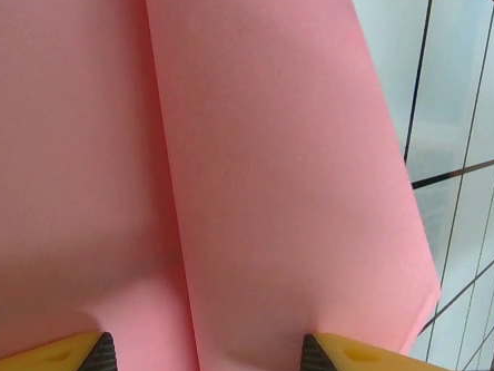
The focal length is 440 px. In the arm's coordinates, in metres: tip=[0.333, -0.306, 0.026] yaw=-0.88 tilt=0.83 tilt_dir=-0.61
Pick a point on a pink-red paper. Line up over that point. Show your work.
Pink-red paper: at (39, 192)
Going straight down, the gripper lands at: (154, 322)
Error right in the image: about -0.026 m
Error up in the image: about 0.037 m
Image right, in the arm's axes = (cos(yaw), sin(yaw)) = (cos(-0.88), sin(-0.88)) = (0.637, -0.771)
Image up, in the arm's axes = (-sin(yaw), cos(yaw)) = (0.771, 0.637)
Move = error right * image right + error up * image up = -0.026 * (0.637, -0.771) + 0.037 * (0.771, 0.637) = (0.012, 0.044) m
Target = tip + move = (0.333, -0.306) + (0.012, 0.044) = (0.345, -0.262) m
Length of the move = sqrt(0.012^2 + 0.044^2) = 0.046 m
Lined up before the move (within 0.02 m)? 0.046 >= 0.02, so no
